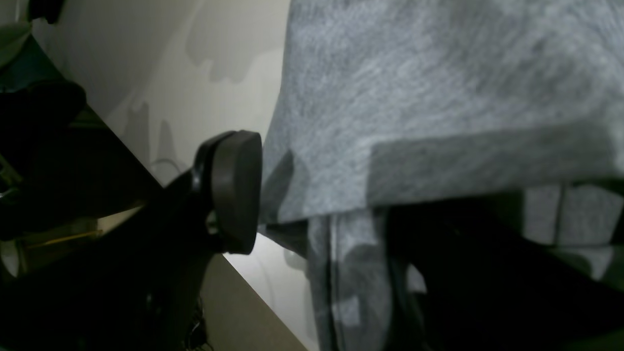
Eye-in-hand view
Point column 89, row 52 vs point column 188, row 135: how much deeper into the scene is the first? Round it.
15 centimetres
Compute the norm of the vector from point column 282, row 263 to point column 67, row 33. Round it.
59 centimetres
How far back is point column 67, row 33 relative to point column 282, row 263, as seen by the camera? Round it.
27 centimetres
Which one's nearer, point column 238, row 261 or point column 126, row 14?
point column 238, row 261
